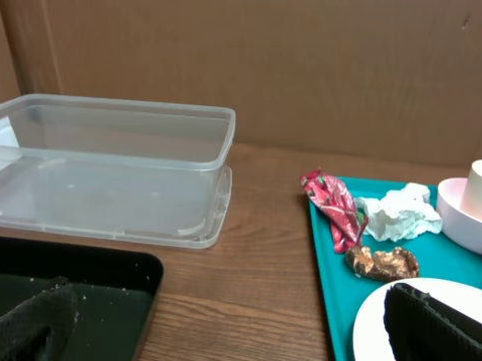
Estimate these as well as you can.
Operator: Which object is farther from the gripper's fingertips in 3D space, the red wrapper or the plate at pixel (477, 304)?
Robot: red wrapper
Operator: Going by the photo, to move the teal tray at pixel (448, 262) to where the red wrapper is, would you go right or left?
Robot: left
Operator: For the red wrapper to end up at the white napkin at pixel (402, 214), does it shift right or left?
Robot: right
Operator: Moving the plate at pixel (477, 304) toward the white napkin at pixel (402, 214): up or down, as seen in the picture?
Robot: up
